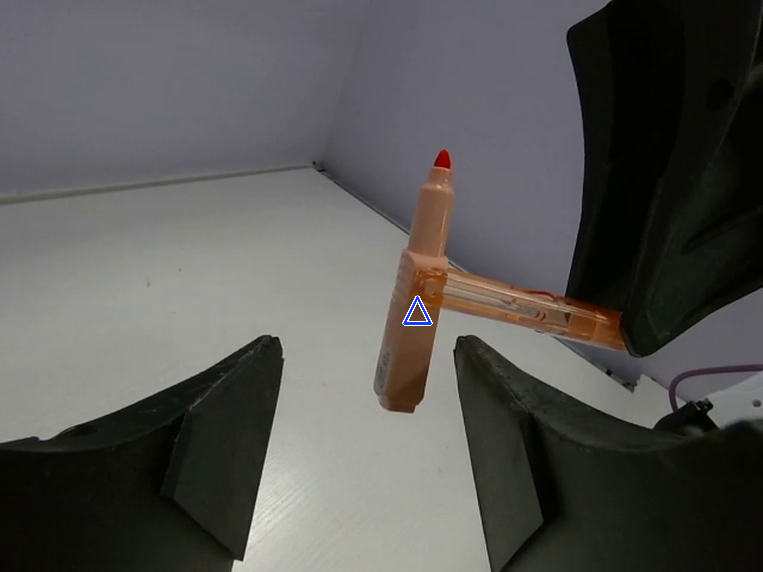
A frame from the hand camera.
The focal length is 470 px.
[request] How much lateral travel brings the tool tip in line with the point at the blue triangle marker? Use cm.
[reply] 1.5 cm right
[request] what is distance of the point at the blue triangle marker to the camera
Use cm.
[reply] ~13.4 cm
